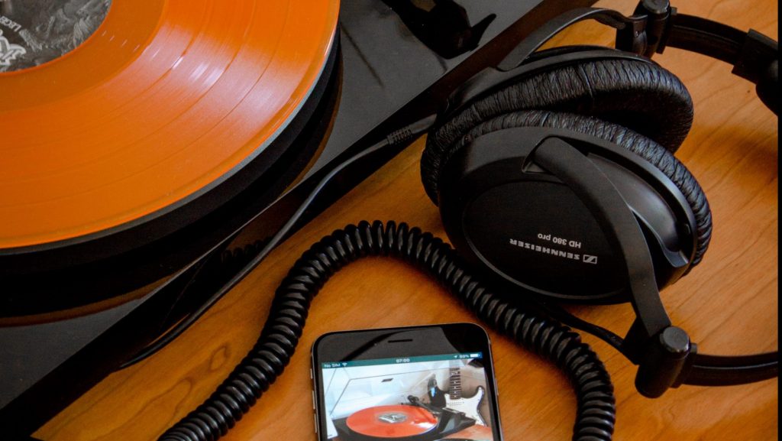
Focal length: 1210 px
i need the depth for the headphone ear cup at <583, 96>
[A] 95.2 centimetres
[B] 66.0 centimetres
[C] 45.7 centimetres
[C]
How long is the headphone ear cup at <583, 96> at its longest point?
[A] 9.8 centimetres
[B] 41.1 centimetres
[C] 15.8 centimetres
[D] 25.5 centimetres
[A]
